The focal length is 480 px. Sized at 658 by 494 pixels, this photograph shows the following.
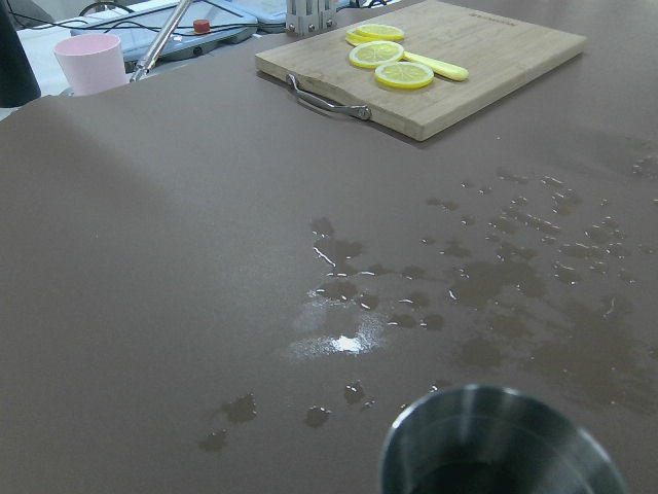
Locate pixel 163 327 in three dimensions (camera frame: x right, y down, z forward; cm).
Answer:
(-9.2, 4.3, 26.6)

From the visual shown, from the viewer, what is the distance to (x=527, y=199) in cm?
35.6

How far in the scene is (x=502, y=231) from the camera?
0.329 meters

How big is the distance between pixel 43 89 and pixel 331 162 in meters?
0.612

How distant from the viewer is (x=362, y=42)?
0.549 m

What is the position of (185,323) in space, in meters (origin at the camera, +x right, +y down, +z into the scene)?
(-0.081, 0.042, 0.269)

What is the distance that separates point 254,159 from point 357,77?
0.157 meters

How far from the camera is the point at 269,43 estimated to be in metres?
0.603

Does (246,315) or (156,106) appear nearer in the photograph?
(246,315)

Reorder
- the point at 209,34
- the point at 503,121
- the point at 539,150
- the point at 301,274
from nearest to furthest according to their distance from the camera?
1. the point at 301,274
2. the point at 539,150
3. the point at 503,121
4. the point at 209,34

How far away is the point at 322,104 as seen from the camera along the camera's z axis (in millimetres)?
461

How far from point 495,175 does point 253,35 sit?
2.369 feet

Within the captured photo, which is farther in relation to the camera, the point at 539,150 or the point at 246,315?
the point at 539,150

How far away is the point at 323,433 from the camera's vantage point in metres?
0.220

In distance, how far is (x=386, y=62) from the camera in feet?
1.619

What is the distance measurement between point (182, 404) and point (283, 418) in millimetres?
50

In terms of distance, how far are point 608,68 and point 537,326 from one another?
1.406 feet

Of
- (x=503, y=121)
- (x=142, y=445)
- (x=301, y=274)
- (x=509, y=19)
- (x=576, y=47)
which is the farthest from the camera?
(x=509, y=19)

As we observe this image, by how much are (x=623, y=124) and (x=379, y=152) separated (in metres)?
0.238

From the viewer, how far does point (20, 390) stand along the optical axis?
237 millimetres

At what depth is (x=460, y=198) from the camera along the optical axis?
358 millimetres

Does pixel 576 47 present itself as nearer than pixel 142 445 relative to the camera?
No

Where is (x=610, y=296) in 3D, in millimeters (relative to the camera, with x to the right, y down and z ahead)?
(166, 28, 283)
